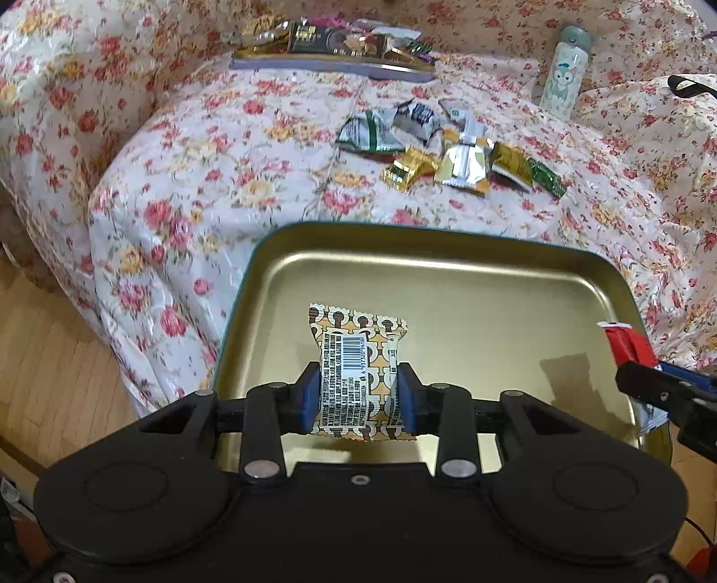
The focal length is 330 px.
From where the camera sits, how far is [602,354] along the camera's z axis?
0.744 feet

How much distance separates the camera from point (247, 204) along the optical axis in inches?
9.78

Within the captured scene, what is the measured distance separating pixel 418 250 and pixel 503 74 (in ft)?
1.733

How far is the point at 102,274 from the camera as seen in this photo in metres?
0.242

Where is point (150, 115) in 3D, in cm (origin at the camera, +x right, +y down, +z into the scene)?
(-29.1, -24.3, 34.3)

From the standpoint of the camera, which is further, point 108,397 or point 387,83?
point 108,397

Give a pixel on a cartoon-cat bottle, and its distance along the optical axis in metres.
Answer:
[564, 67], 0.411 metres

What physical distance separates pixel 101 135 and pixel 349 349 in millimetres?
384

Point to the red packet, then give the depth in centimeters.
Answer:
(628, 345), 15.1 centimeters

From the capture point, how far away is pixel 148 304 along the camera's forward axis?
0.811 ft

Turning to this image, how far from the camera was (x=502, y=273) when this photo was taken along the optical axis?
262 millimetres

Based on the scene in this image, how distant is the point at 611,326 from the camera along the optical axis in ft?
0.540

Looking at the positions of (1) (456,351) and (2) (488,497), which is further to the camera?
(1) (456,351)

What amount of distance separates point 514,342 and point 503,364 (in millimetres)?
21

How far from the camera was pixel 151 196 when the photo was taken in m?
0.237

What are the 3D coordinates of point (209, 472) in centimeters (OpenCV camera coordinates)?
(-3.0, 3.5, 5.4)

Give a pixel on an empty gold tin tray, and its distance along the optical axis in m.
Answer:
[448,278], 0.255 m

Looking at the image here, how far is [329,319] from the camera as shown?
15.3cm

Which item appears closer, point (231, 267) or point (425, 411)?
point (425, 411)

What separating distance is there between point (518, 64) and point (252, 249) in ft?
2.028

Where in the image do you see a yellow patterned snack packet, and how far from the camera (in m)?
[356, 358], 0.145 m
